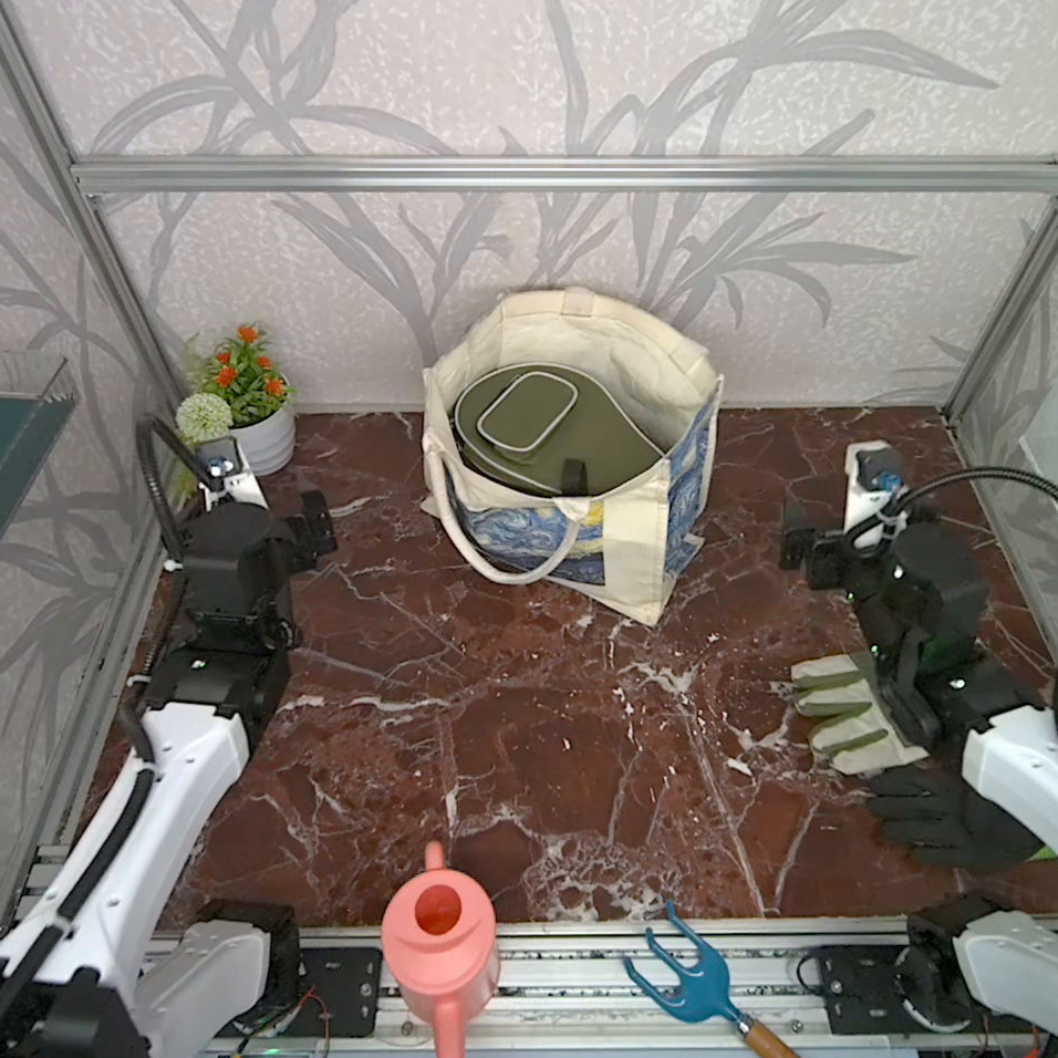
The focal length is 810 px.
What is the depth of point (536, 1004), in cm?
74.9
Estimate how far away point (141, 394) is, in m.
1.182
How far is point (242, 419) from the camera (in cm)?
107.8
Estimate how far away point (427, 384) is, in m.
0.893
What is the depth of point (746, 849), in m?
0.836
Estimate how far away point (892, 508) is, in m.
0.654
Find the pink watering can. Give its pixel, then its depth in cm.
(442, 956), 66.9 cm
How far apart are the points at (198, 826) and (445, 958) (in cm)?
26.9
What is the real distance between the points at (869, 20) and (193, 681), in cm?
91.2
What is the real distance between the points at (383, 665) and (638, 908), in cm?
38.4
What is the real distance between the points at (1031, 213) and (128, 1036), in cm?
120.7
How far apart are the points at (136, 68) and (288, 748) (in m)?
0.764
